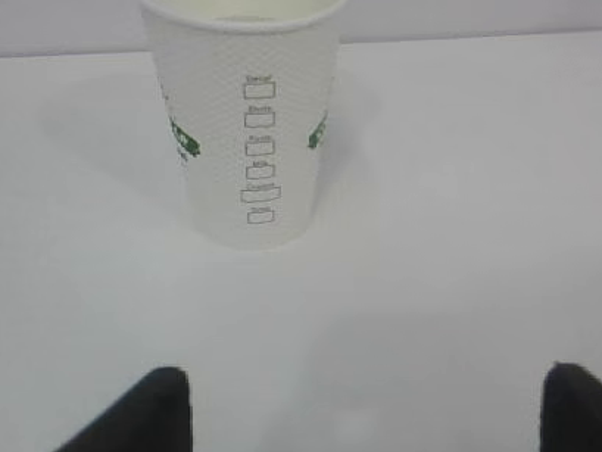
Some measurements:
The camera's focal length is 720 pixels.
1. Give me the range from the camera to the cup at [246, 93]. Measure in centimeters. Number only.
27.7
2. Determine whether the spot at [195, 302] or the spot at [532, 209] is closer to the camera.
spot at [195, 302]
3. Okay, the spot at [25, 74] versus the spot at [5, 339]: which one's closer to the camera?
spot at [5, 339]
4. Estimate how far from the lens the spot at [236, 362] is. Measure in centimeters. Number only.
28.2
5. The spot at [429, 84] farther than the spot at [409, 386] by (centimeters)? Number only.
21.0
